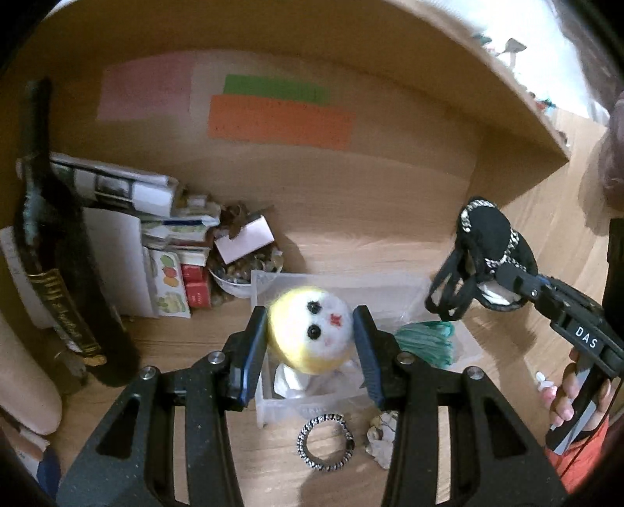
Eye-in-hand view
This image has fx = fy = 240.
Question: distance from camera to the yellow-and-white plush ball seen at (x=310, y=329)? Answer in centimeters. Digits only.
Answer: 10.6

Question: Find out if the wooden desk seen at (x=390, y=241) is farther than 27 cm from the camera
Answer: Yes

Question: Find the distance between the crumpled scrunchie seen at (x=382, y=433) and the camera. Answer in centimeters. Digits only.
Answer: 17.7

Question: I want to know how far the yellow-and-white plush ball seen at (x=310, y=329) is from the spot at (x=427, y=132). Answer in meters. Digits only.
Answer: 0.379

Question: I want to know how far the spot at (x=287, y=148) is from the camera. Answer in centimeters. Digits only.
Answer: 30.4

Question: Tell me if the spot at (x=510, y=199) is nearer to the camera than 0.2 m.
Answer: No

